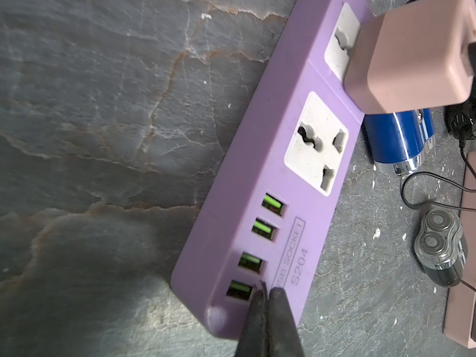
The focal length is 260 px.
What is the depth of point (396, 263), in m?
0.236
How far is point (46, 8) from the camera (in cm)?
8.1
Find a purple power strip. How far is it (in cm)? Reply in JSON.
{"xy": [255, 173], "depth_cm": 9.8}
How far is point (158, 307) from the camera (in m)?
0.104
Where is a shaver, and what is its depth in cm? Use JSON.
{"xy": [438, 240], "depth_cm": 23.8}
